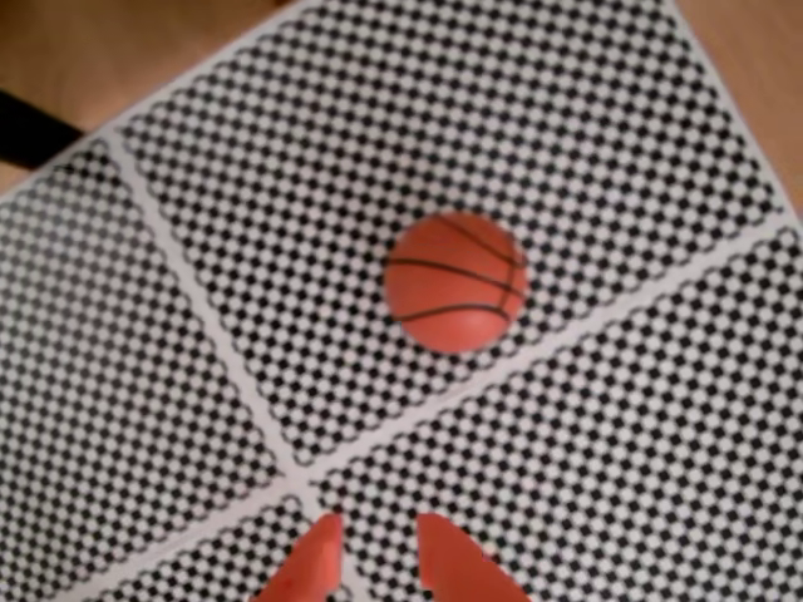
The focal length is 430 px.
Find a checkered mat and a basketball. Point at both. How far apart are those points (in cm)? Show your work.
Checkered mat: at (602, 428), depth ≈ 22.9 cm
Basketball: at (453, 281), depth ≈ 16.9 cm
Offset in the image plane ≈ 11.3 cm
Depth offset = 22.9 − 16.9 = 6.0 cm
Distance = √(offset in the image plane² + depth offset²) = √(11.3² + 6.0²) = 12.8 cm
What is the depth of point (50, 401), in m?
0.24
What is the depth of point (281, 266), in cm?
23.3
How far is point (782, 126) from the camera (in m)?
0.26
